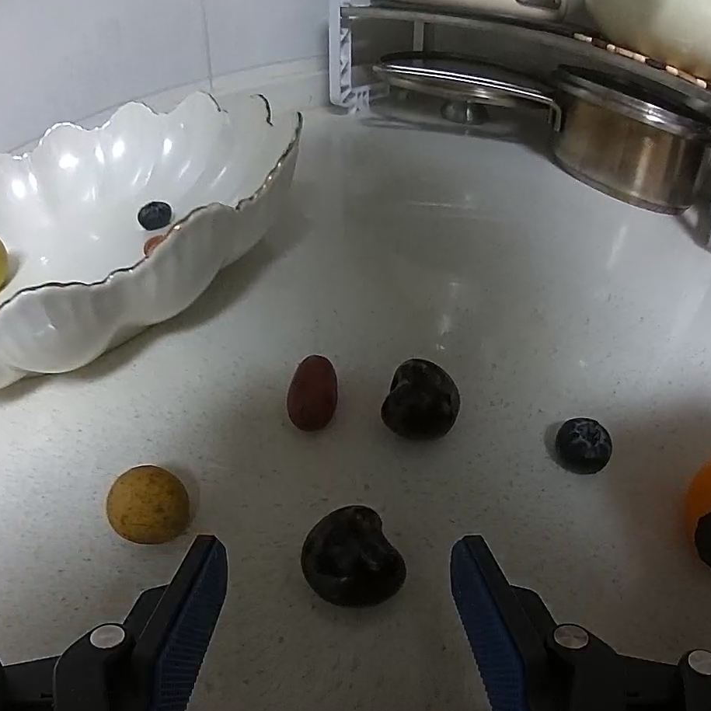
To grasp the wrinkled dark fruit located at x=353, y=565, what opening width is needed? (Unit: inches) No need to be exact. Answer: 1
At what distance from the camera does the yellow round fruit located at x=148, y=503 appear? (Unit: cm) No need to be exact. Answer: 14
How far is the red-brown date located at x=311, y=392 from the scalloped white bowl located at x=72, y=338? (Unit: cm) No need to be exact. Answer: 9
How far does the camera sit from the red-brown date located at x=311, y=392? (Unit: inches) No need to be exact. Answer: 7
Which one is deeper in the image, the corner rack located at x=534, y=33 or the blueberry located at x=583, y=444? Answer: corner rack
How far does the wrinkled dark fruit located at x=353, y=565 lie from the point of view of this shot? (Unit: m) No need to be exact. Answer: 0.12
